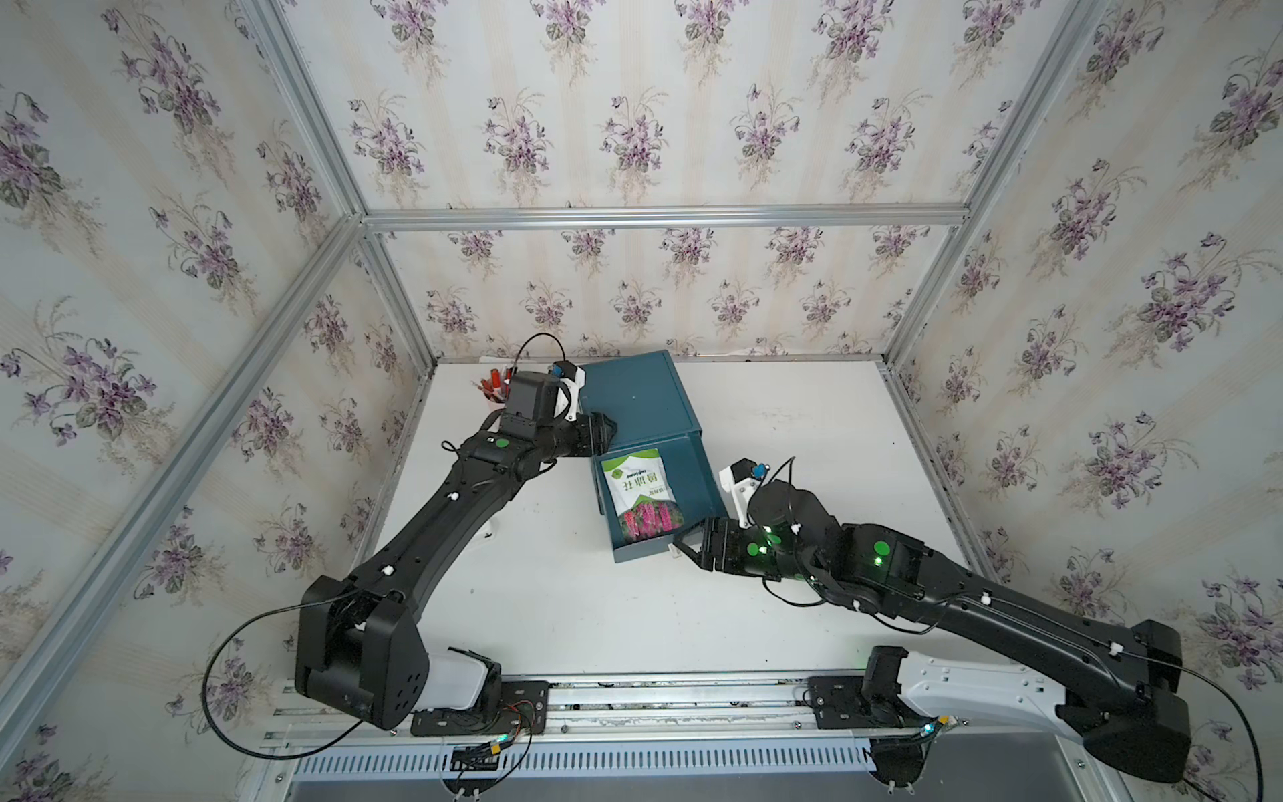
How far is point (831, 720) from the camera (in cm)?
73.3
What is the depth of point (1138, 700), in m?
0.40
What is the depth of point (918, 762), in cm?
70.6
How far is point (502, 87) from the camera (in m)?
0.81
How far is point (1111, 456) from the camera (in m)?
0.72
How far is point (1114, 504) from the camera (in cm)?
71.1
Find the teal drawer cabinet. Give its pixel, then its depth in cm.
(647, 398), 86.1 cm
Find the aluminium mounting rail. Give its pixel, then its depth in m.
(854, 706), 0.742 m
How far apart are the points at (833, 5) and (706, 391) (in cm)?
75.6
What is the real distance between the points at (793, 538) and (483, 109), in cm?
83.6
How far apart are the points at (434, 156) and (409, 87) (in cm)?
11.0
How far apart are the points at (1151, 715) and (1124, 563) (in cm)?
41.9
